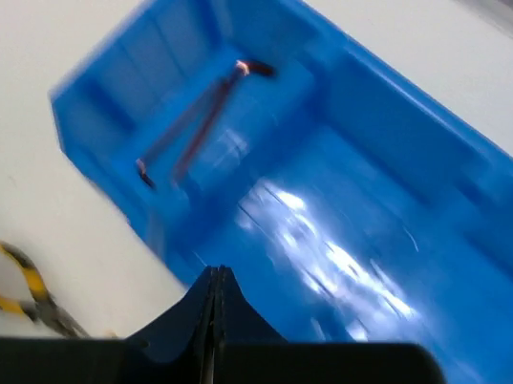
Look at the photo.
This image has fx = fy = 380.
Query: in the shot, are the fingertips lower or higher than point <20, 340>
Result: higher
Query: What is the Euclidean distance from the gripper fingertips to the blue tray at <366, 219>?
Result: ~10in
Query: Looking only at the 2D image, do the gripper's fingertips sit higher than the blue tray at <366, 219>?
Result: no
